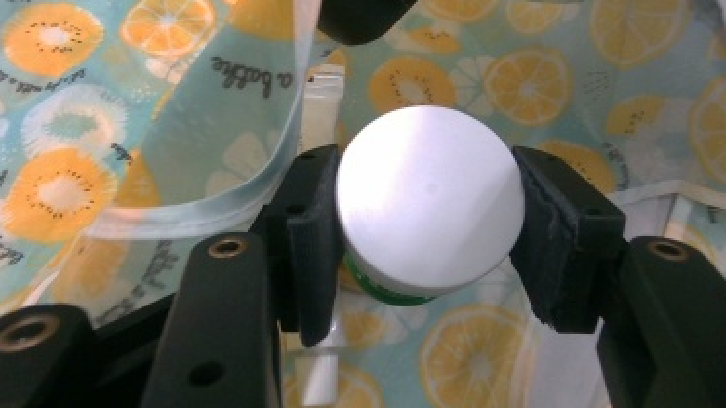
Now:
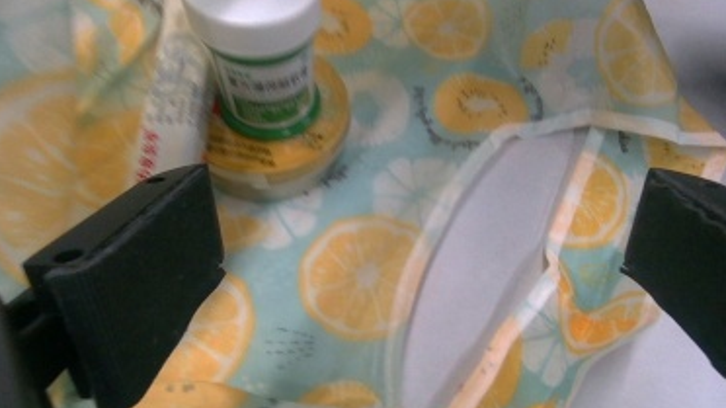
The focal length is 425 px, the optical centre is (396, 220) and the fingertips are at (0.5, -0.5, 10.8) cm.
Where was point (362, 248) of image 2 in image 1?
[471, 337]
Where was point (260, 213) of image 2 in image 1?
[377, 309]
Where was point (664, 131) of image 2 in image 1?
out of view
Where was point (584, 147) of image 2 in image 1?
[671, 217]
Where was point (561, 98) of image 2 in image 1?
[648, 167]
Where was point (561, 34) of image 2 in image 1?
[651, 108]
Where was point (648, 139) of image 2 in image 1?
out of view
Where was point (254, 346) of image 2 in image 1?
out of view
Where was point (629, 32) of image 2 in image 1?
out of view
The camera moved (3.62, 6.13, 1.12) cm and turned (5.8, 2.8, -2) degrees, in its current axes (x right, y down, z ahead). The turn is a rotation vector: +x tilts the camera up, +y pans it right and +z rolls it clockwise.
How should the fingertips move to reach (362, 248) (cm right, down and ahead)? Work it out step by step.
Match in image 1: (471, 337)
Lens distortion: small
With the camera's turn undone = (471, 337) rotated by (-5.8, -2.8, 2) degrees = (447, 386)
Parallax in y = 386 - 248 = 138 px
Pixels from centre = 386 - 220 = 166 px
Depth = (focal length * move down - pixels from centre * move ahead) / parallax = (425 * 6.13 - 166 * 1.12) / 138 = (2605.25 - 185.92) / 138 = 2419.33 / 138 = 17.5 cm
Right of the camera = (x - centre x) * depth / focal length = (362 - 396) * 17.5 / 425 = -1.4 cm
Down from the camera = (y - centre y) * depth / focal length = (248 - 220) * 17.5 / 425 = 1.2 cm
From the fingertips = (right, down, depth) - fingertips = (-1.4, 1.2, 17.5) - (0.5, -0.5, 10.8) = (-1.9, 1.7, 6.7) cm
Between the fingers? no
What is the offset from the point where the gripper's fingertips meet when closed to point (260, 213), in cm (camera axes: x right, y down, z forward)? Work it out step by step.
Match in image 1: (377, 309)
Lens distortion: small
With the camera's turn undone = (377, 309) rotated by (-5.8, -2.8, 2) degrees = (351, 354)
Parallax in y = 354 - 213 = 141 px
Pixels from centre = 354 - 220 = 134 px
Depth = (focal length * move down - pixels from centre * move ahead) / parallax = (425 * 6.13 - 134 * 1.12) / 141 = (2605.25 - 150.08) / 141 = 2455.17 / 141 = 17.4 cm
Right of the camera = (x - centre x) * depth / focal length = (260 - 396) * 17.4 / 425 = -5.6 cm
Down from the camera = (y - centre y) * depth / focal length = (213 - 220) * 17.4 / 425 = -0.3 cm
From the fingertips = (right, down, depth) - fingertips = (-5.6, -0.3, 17.4) - (0.5, -0.5, 10.8) = (-6.1, 0.2, 6.6) cm
Between the fingers? no
